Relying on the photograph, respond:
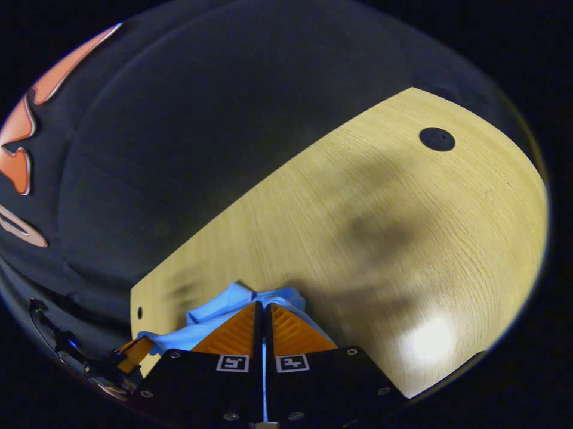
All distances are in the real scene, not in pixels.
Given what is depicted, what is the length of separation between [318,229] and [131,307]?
73.0 centimetres

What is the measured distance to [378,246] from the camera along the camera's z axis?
0.18 m

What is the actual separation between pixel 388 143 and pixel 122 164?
38.3 centimetres

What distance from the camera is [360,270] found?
17.6 cm

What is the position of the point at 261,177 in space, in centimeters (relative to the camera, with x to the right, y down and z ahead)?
(-4.4, -7.6, 33.5)

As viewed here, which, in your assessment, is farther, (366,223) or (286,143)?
(286,143)

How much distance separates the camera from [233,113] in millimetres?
210

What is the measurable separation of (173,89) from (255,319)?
27.1 centimetres

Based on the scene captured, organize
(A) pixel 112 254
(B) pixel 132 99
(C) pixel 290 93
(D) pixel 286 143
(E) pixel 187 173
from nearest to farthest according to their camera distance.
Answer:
1. (B) pixel 132 99
2. (C) pixel 290 93
3. (E) pixel 187 173
4. (D) pixel 286 143
5. (A) pixel 112 254

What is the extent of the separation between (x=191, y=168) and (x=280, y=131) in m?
0.15

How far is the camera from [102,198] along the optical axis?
0.21m

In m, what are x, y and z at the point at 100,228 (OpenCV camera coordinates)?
(-0.379, 0.030, 0.253)

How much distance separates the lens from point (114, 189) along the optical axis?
21.2cm

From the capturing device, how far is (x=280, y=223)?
0.27m

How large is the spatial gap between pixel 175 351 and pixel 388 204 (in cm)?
23.1

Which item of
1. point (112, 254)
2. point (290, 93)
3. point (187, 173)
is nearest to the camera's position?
point (290, 93)

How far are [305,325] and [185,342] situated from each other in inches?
7.65

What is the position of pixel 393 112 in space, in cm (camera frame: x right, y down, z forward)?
(19.0, -19.5, 24.3)

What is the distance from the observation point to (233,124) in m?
0.23

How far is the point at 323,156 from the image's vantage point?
28.7 centimetres

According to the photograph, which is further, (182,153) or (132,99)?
(182,153)

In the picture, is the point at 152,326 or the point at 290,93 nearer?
the point at 290,93

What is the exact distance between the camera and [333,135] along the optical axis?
29.6 cm
